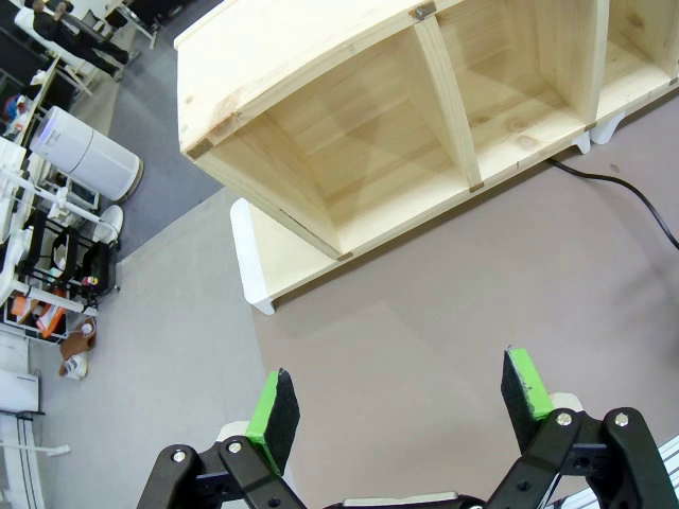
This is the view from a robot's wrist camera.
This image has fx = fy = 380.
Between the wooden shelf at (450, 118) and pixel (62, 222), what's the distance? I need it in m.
2.63m

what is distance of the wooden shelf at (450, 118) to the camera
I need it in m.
0.33m

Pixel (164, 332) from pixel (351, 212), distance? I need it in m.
1.59m

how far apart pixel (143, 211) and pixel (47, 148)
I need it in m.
0.74m

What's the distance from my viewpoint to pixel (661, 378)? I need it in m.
0.33m

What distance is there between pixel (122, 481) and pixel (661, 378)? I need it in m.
2.27m

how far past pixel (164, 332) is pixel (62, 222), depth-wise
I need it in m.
0.33m

